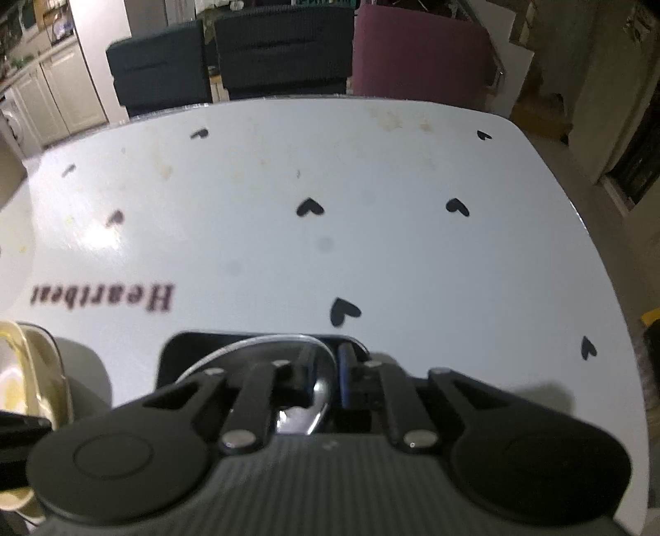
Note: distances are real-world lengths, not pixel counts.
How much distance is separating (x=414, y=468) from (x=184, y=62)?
3.035 feet

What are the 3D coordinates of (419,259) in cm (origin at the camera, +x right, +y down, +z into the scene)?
(7.7, -1.9, 25.7)

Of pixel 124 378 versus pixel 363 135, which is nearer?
pixel 124 378

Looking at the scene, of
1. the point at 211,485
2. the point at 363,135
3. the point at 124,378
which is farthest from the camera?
the point at 363,135

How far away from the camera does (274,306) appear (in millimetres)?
232

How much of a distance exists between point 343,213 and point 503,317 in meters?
0.172

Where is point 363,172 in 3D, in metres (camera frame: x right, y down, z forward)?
(0.036, -0.115, 0.313)

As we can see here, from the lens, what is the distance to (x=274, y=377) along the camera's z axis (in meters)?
0.087

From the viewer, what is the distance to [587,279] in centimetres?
25.3

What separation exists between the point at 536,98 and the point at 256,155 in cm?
269.4

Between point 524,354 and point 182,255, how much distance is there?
0.309 meters

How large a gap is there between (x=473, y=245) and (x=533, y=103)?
8.227 ft

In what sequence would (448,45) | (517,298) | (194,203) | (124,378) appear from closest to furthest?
1. (124,378)
2. (517,298)
3. (194,203)
4. (448,45)

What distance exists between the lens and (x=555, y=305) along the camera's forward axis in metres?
0.236

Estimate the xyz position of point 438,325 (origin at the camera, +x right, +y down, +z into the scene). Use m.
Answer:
(0.084, 0.035, 0.226)

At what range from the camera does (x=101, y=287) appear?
23.4 cm

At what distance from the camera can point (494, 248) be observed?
0.879ft

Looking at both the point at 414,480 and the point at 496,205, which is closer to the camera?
the point at 414,480

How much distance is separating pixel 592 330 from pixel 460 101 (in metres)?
1.823

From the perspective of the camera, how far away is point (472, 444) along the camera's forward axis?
0.168 ft

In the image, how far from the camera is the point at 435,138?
0.359 m

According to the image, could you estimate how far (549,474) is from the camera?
3.8 centimetres
